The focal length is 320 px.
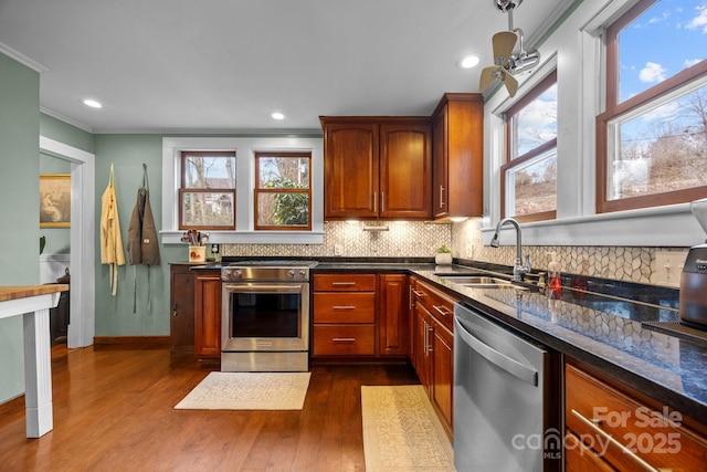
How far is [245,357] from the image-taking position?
289 cm

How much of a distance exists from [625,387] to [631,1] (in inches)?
64.0

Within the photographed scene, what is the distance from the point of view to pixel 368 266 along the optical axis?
3.08m

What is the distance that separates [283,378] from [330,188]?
1.79m

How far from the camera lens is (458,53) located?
2141mm

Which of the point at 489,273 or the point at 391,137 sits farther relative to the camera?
the point at 391,137

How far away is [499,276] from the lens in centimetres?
230

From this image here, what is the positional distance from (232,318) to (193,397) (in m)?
0.70

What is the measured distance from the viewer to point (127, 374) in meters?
2.80

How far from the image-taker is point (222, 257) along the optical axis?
142 inches

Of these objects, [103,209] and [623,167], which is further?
[103,209]

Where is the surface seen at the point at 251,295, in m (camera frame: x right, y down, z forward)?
(-0.92, 0.53, 2.89)

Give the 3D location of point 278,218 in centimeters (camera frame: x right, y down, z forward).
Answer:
(-85, -20, 369)

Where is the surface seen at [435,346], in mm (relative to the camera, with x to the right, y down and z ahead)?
(498, 669, 1956)

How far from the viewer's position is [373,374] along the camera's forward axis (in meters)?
2.80

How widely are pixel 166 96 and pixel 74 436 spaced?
2.54 m

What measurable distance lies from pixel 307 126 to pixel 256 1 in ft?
5.97

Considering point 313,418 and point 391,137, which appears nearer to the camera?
point 313,418

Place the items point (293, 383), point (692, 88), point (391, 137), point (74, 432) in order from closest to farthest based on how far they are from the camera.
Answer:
point (692, 88) → point (74, 432) → point (293, 383) → point (391, 137)

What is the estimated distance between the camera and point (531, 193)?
2258mm

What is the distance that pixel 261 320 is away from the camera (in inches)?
114

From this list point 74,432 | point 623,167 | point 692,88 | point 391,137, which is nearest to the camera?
point 692,88

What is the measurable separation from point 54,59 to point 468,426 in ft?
11.1
